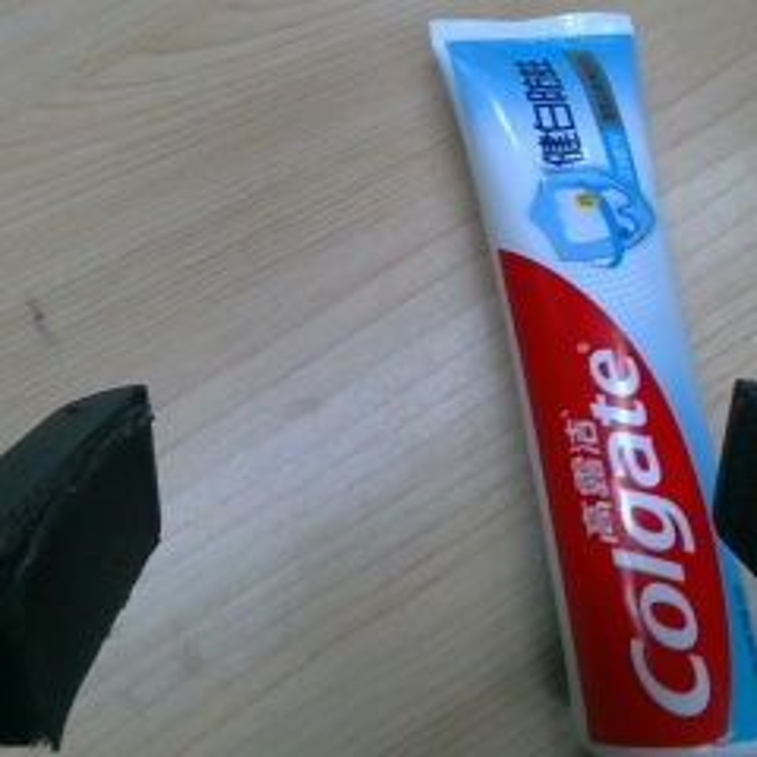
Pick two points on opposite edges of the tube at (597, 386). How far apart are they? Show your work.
Physical size ≈ 3.8 cm
Edge pixels: (522, 403), (692, 367)
Size in pixels = √((692 - 522)² + (403 - 367)²) = 174 px
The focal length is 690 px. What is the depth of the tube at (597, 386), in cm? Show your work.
Distance = focal length · physical size / size in pixels = 690 · 3.8 / 174 = 15.1 cm
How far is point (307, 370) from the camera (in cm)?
18.2
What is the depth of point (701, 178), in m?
0.189
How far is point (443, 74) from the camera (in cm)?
18.9
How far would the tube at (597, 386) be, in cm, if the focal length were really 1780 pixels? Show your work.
Distance = focal length · physical size / size in pixels = 1780 · 3.8 / 174 = 38.9 cm
